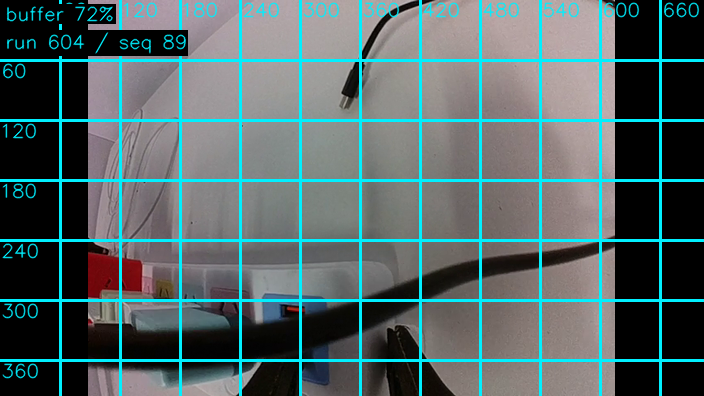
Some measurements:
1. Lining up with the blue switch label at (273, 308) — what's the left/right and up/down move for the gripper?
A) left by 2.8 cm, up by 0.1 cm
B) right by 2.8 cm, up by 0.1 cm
A
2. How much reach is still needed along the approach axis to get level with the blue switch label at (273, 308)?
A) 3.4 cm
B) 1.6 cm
B
